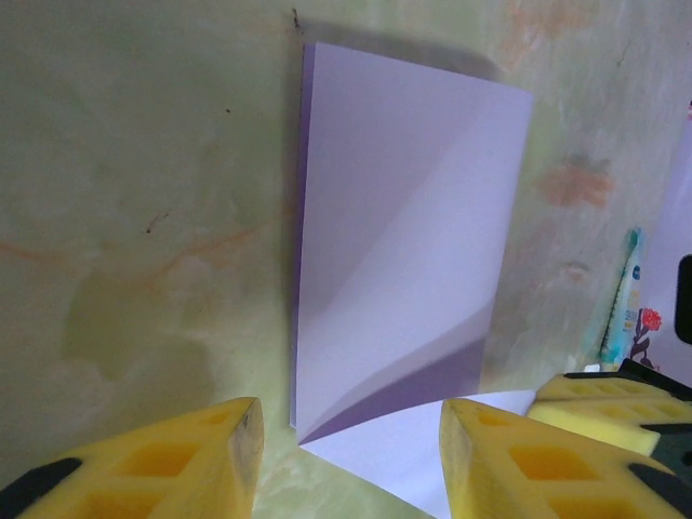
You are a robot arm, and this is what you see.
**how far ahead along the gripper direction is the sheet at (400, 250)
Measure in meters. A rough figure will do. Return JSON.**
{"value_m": 0.05}

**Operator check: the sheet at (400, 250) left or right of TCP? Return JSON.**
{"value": "right"}

